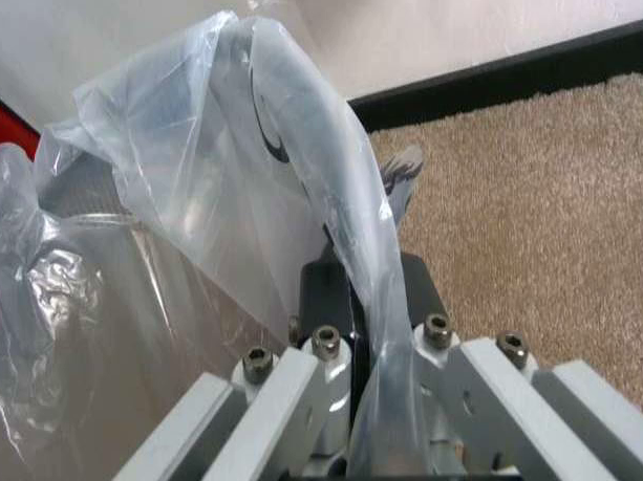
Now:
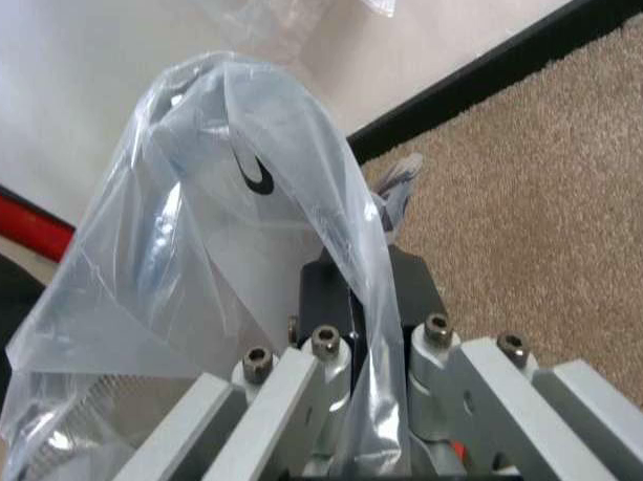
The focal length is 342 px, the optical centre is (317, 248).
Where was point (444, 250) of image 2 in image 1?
[409, 246]
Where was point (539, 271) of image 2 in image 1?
[496, 290]
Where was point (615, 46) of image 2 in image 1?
[597, 98]
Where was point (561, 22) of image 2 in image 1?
[556, 58]
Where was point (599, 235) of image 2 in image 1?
[555, 270]
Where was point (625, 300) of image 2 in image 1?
[568, 335]
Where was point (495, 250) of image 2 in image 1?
[458, 259]
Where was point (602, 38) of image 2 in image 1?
[587, 87]
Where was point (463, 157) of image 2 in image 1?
[442, 161]
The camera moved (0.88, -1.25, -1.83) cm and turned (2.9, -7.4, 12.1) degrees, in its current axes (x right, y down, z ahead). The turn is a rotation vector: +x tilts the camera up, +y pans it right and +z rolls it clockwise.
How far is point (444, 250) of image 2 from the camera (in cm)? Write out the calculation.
Same point in image 1: (409, 246)
Lens distortion: small
Corrected for the turn = (409, 246) rotated by (-2.9, 7.4, -12.1) degrees = (457, 239)
Shift in x = 457 - 444 = 13 px
Pixels from centre = 457 - 317 = 140 px
Depth = (focal length · move right - pixels from centre · move ahead) / shift = (342 · 0.88 - 140 · (-1.83)) / 13 = (300.96 - (-256.2)) / 13 = 557.16 / 13 = 42.9 cm
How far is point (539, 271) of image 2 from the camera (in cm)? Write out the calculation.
Same point in image 1: (496, 290)
Lens distortion: small, but non-square pixels can throw off triangulation
Depth by eye ≈ 35.1 cm
